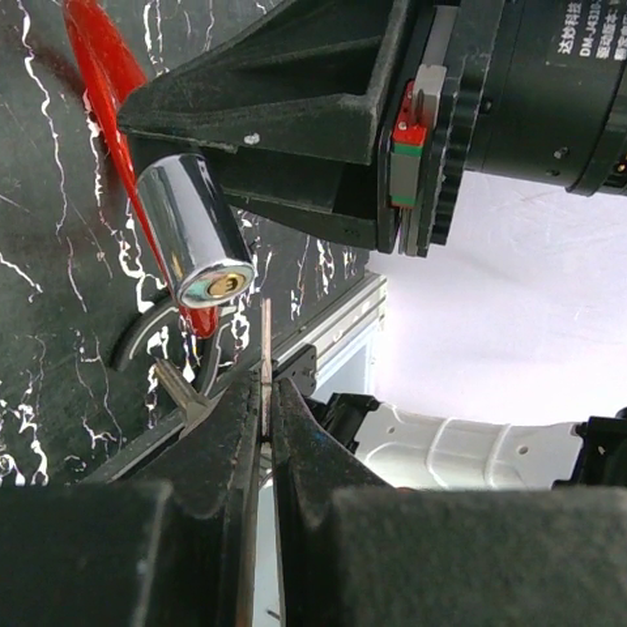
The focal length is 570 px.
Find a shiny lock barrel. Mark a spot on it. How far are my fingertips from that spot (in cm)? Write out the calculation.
Where the fingertips would meet: pixel (264, 386), depth ~ 14.9 cm
Shiny lock barrel: pixel (204, 251), depth ~ 15.2 cm
Ahead = object depth - fingertip depth = 15.2 - 14.9 = 0.3 cm
Right of the fingertips ~ -1.6 cm
Down from the fingertips ~ -3.6 cm
Distance = sqrt(ahead**2 + right**2 + down**2) = sqrt(0.3**2 + (-1.6)**2 + (-3.6)**2) = 4.0 cm
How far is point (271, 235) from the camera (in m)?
0.544
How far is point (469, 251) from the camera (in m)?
0.701
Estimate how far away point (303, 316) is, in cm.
64.4
